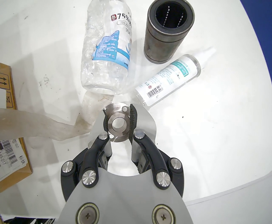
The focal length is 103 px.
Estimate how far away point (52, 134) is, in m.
0.189
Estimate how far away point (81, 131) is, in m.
0.185
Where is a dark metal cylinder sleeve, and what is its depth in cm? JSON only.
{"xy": [168, 31], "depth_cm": 10.3}
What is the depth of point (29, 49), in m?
0.197
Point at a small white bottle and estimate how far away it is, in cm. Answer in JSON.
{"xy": [170, 81], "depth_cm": 13.5}
